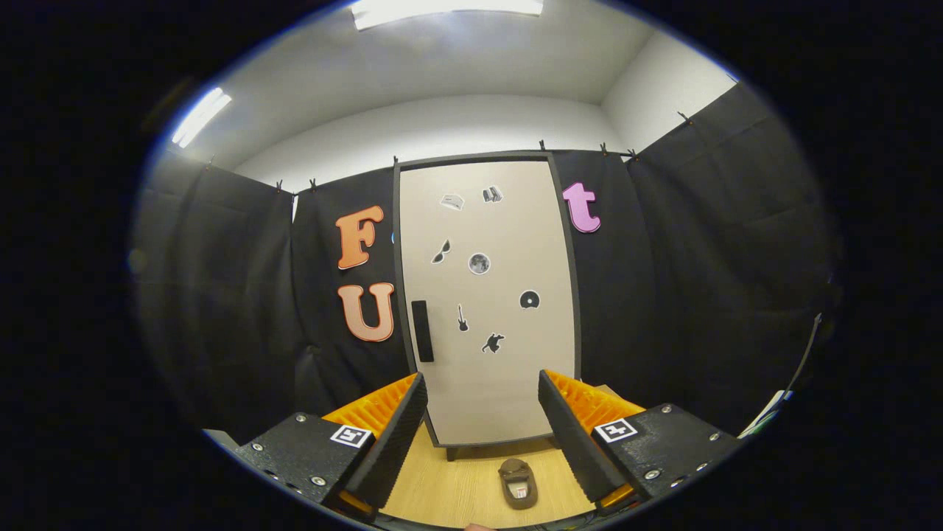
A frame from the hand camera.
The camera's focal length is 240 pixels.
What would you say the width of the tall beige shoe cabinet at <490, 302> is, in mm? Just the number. 349
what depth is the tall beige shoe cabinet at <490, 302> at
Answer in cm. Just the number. 47.3
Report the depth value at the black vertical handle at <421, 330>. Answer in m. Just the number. 0.446
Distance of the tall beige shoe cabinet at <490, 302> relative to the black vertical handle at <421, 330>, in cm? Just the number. 14.8
